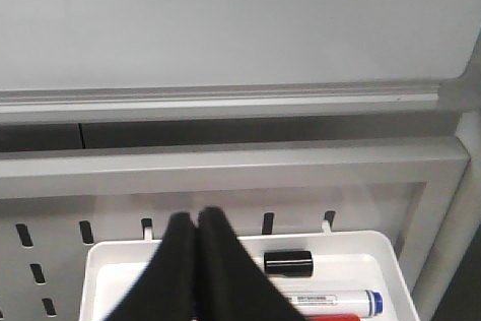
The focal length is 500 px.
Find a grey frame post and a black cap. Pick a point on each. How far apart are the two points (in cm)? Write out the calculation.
Grey frame post: at (480, 174), depth: about 29.1 cm
Black cap: at (287, 263), depth: about 33.3 cm
Gap in the image plane: about 12.3 cm
Depth gap = 33.3 - 29.1 = 4.2 cm
Distance = sqrt(gap in the image plane^2 + depth gap^2) = sqrt(12.3^2 + 4.2^2) = 13.0 cm
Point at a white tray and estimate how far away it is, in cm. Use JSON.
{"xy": [107, 280], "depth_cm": 32.4}
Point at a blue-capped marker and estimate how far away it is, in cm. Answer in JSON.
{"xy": [337, 298], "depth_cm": 31.3}
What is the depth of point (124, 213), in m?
0.319
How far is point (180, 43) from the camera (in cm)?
25.5
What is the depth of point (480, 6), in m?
0.249
